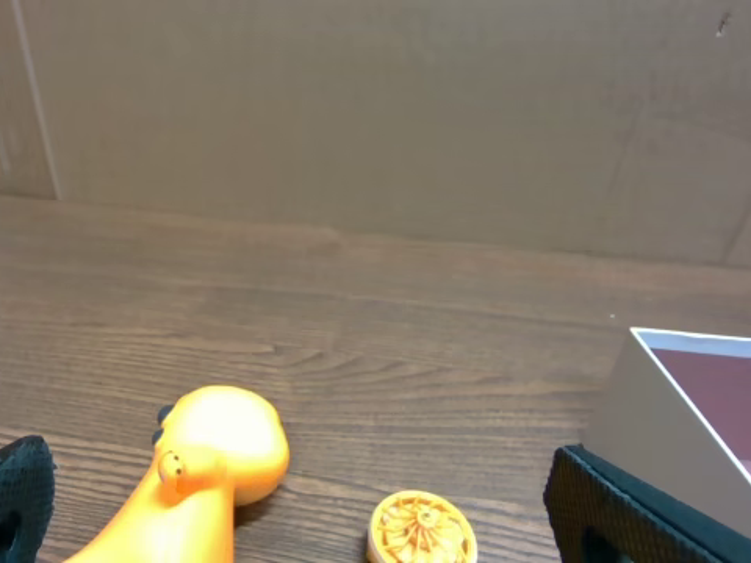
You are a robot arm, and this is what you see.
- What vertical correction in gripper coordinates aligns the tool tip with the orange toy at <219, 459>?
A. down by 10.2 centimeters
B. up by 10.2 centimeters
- A
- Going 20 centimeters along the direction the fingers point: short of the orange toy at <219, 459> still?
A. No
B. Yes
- A
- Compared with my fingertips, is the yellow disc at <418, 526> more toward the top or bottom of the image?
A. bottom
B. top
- A
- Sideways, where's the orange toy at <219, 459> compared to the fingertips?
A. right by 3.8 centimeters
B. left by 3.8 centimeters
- B
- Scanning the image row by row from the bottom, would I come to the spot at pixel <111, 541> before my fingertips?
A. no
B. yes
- B
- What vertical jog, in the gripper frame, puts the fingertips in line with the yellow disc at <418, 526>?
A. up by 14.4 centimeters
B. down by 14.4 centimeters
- B
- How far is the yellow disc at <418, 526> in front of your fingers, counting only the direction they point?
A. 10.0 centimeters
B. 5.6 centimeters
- A
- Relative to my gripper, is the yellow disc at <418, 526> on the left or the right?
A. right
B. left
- A
